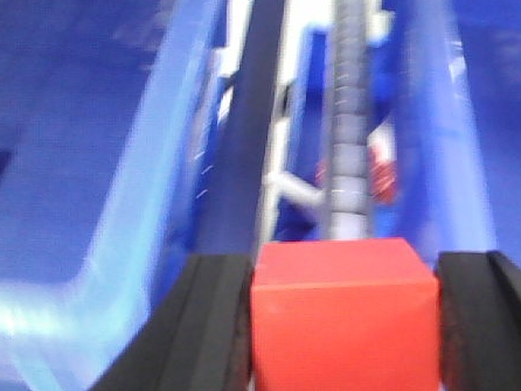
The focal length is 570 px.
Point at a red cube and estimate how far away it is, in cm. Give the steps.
Pixel: (347, 334)
Edge pixels: (254, 338), (439, 335)
Size in the image = sqrt((439 - 254)**2 + (338 - 335)**2) = 185 px
Physical size ~ 3.2 cm
Distance from the camera = focal length * physical size / size in the image = 570 * 3.2 / 185 = 9.9 cm
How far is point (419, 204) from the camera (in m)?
0.326
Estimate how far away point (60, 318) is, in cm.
19.7
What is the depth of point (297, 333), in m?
0.097
